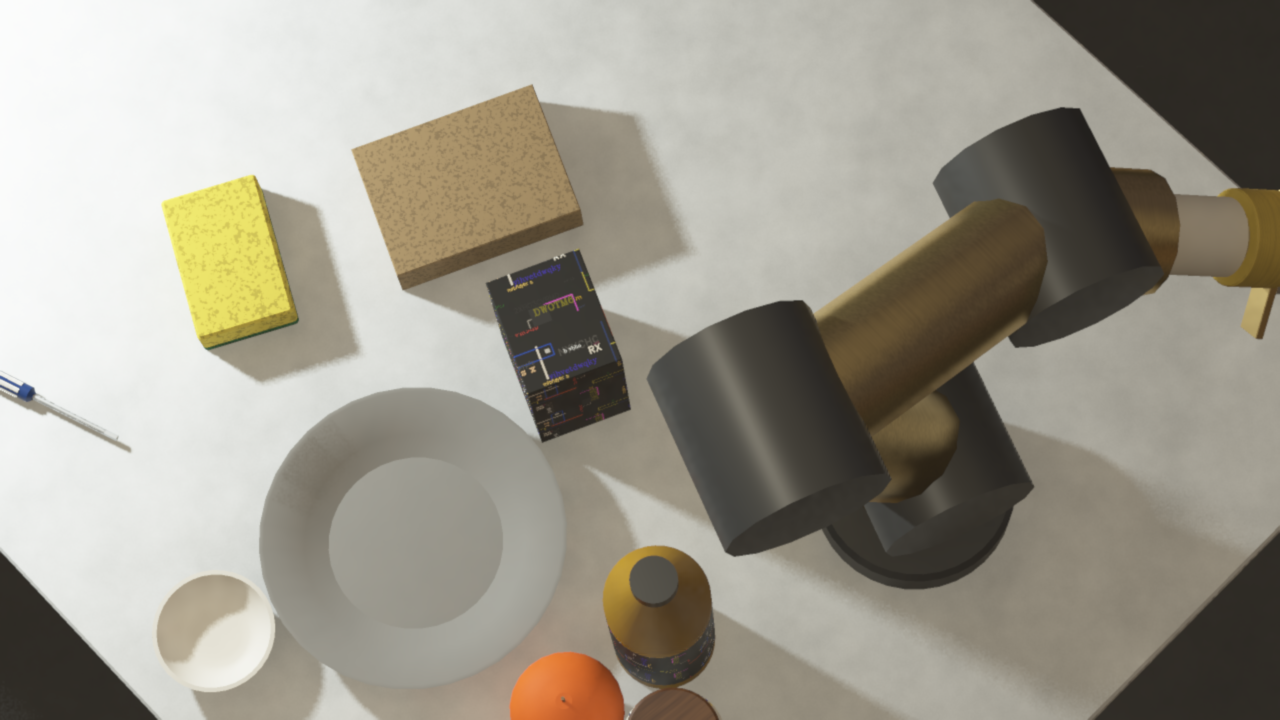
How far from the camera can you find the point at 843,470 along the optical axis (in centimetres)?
168.1

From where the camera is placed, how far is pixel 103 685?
8.941 ft

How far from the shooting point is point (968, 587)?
205.3 centimetres

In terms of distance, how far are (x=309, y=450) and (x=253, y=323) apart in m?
0.10

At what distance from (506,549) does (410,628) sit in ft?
0.28

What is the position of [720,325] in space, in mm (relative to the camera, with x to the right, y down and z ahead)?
(45, -19, 1701)

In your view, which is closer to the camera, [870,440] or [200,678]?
[870,440]

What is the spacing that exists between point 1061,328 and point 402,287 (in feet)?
1.62

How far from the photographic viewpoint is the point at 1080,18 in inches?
112.67

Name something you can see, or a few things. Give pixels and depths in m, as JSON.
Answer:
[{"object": "box", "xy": [467, 187], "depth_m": 2.110}]

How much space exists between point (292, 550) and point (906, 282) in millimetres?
520

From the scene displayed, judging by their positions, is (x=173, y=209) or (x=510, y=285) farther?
(x=173, y=209)

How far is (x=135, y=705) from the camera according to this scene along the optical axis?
8.921 feet

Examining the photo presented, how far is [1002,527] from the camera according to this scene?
6.658 ft

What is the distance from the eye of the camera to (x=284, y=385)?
6.929ft

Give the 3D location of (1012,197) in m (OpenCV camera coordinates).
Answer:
(0.223, -0.097, 1.824)

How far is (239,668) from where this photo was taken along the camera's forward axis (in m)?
2.05
